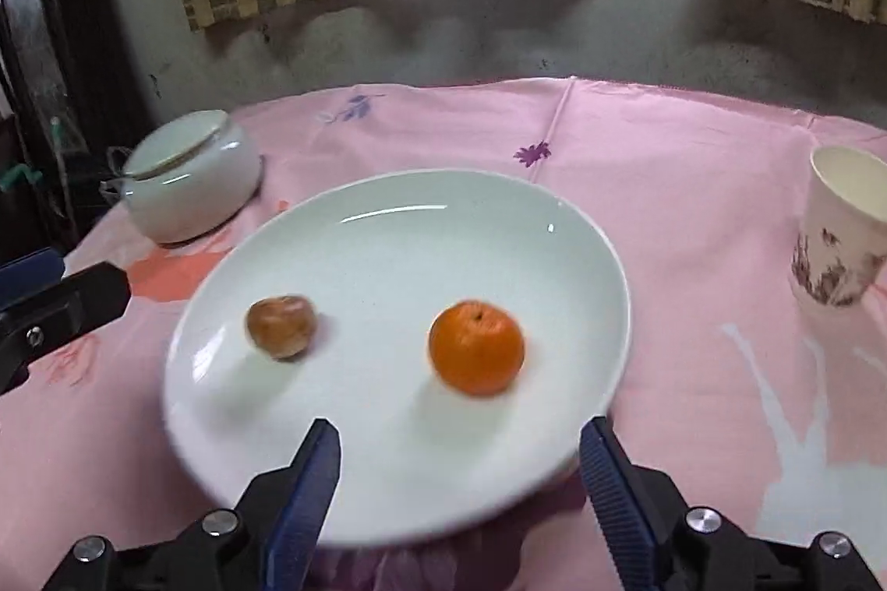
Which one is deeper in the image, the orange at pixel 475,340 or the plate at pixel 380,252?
The plate.
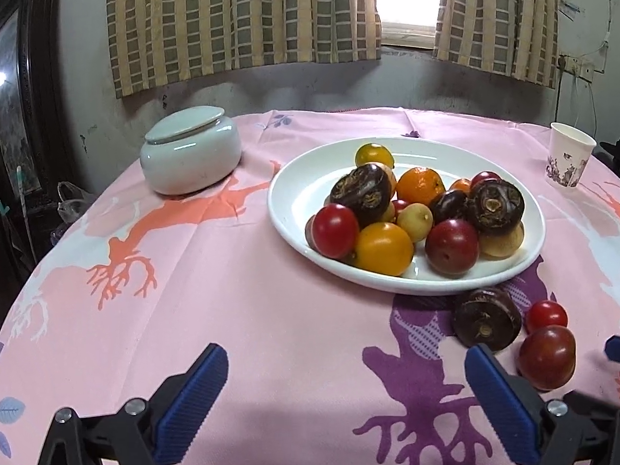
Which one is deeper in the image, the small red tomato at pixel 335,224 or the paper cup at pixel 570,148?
The paper cup.
